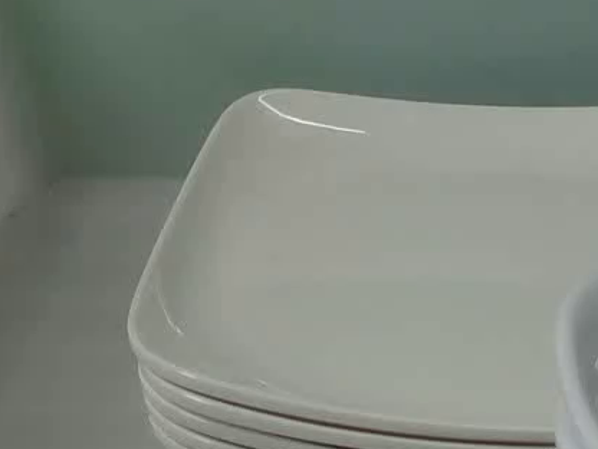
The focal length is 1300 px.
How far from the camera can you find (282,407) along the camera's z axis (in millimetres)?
353

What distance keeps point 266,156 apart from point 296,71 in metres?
0.101

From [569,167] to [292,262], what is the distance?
0.126 metres

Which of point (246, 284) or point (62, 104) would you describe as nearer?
point (246, 284)

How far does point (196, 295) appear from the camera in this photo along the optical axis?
433 millimetres

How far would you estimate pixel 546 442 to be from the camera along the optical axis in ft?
1.125

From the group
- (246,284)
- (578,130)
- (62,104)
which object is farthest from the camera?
(62,104)

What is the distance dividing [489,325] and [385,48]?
21.1cm

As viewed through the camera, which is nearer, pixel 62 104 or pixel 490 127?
pixel 490 127

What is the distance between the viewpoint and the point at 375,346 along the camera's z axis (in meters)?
0.411

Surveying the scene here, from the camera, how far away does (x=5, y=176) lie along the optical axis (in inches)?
23.22

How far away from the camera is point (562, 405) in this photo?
248 millimetres

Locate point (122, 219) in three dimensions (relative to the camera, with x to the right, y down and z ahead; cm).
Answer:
(-7.8, -0.2, 58.7)

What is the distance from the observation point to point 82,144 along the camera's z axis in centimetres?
62.7

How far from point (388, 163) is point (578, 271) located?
0.101 metres

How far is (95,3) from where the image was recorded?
601 mm

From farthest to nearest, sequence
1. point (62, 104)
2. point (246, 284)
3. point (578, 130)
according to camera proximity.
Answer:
point (62, 104)
point (578, 130)
point (246, 284)

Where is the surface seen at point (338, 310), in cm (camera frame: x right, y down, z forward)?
(1.3, 2.9, 43.3)

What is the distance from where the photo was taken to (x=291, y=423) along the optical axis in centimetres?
35.5

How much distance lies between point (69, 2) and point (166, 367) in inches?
11.15

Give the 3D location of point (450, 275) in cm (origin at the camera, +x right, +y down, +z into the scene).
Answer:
(5.3, 1.8, 45.4)

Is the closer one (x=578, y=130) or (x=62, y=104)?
(x=578, y=130)

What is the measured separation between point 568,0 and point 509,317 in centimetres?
21.0
